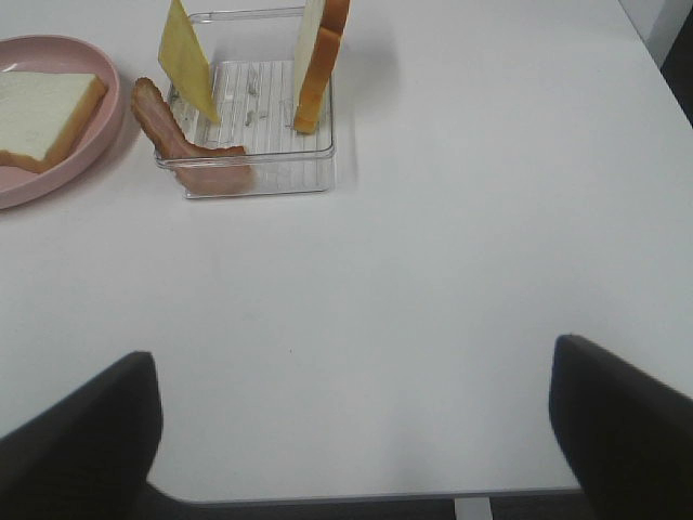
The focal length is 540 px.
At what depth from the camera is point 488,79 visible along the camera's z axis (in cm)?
50.5

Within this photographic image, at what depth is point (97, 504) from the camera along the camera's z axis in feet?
0.305

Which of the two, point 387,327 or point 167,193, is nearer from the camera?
point 387,327

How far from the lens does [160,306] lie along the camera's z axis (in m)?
0.383

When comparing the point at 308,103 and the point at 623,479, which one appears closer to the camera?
the point at 623,479

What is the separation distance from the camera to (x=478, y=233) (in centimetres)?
40.6

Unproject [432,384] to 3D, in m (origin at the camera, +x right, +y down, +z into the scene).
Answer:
(0.055, 0.091, 0.342)

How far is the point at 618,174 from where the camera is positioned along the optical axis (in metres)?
0.433

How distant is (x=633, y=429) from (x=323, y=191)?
0.359 metres

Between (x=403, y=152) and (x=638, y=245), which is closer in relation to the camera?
(x=638, y=245)

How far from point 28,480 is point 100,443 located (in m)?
0.020

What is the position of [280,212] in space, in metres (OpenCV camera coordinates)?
(-0.051, -0.021, 0.426)

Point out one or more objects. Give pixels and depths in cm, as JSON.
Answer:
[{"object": "cheese", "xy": [187, 61], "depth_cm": 46.9}]

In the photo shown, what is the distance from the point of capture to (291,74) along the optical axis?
1.712 ft

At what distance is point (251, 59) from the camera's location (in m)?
0.537

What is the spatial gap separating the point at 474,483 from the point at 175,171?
0.971 feet

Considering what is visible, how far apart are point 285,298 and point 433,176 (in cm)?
15.9

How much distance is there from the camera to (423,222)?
0.415 metres
